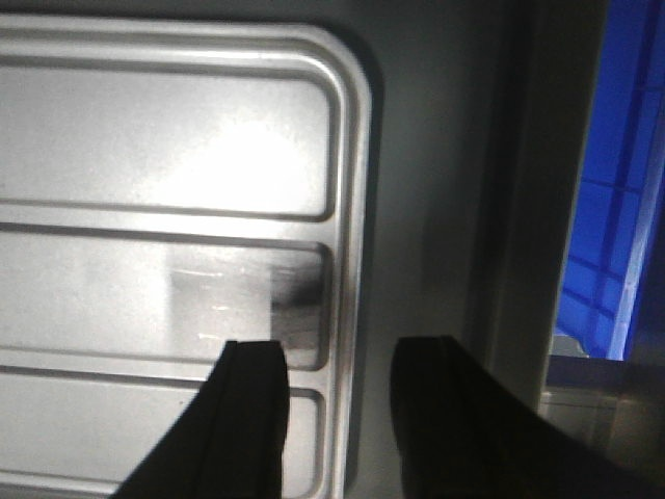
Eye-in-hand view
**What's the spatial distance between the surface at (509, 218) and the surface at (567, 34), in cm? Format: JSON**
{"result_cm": 4.6}

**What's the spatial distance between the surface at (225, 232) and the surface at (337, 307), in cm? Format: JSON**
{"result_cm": 3.7}

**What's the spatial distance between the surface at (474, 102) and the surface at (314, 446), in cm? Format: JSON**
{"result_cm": 11.0}

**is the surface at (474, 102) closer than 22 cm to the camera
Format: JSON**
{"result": true}

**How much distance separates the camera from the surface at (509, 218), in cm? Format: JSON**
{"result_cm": 13.8}

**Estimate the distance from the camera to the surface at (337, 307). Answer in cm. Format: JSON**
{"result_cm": 14.3}

